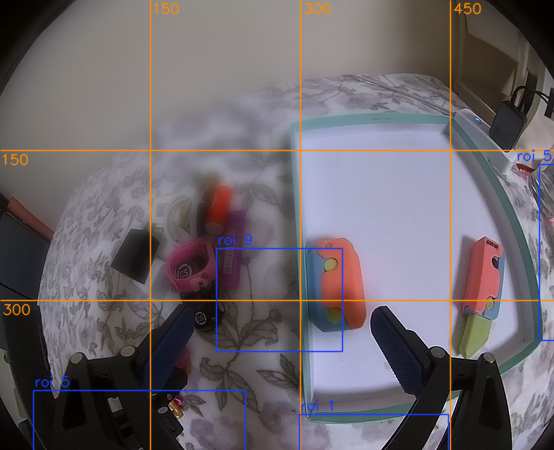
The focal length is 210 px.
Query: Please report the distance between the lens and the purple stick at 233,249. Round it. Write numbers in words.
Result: Eight inches
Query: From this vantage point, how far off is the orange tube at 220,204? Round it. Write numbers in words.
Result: Eight inches
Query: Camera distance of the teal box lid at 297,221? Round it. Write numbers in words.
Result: Seven inches
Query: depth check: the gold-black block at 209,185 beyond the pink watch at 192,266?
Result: Yes
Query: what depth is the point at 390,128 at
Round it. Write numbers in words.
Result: Eight inches
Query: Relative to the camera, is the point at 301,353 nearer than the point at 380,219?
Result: Yes
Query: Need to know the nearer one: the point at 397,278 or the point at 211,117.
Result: The point at 397,278
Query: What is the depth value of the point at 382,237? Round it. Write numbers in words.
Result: Seven inches
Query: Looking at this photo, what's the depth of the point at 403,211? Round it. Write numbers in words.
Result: Seven inches
